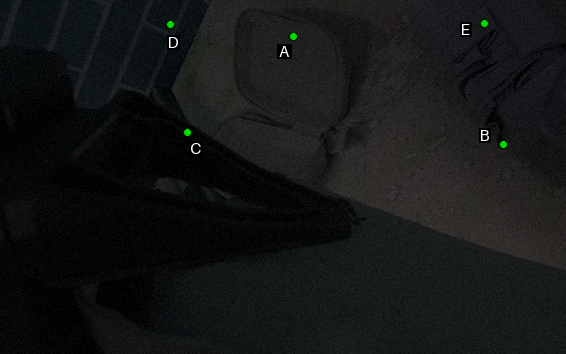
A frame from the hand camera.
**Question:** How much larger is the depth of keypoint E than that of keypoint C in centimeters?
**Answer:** About 10.4 centimeters

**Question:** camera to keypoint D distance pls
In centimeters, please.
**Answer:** About 67.0 centimeters

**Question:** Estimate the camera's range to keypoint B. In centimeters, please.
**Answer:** About 24.1 centimeters

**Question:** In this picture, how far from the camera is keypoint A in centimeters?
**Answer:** About 40.7 centimeters

